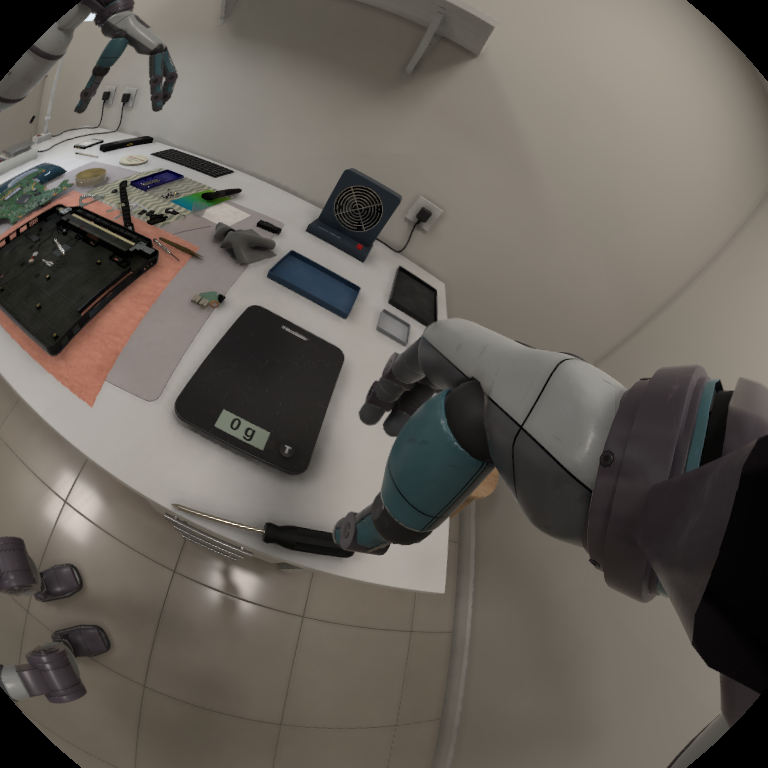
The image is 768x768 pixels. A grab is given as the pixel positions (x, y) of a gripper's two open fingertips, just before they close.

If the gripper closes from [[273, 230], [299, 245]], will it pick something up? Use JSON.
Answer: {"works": false, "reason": "finger_hits_object"}

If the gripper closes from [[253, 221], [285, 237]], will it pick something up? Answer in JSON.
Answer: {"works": true}

